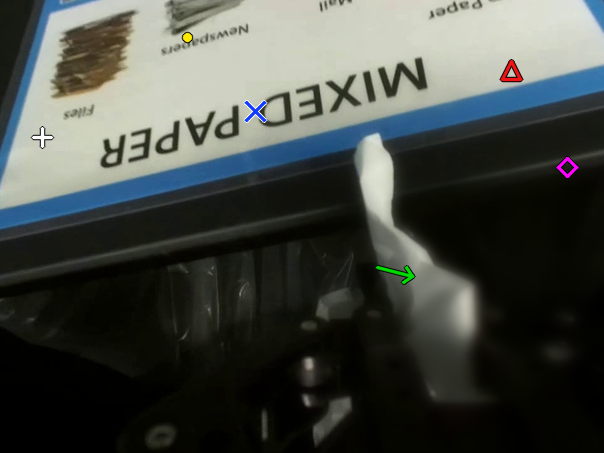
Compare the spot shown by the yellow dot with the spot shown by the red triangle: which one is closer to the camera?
The spot shown by the red triangle

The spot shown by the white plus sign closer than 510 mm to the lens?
Yes

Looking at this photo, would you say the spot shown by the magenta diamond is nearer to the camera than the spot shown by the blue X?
Yes

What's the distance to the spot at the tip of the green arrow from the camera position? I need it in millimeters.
~135 mm

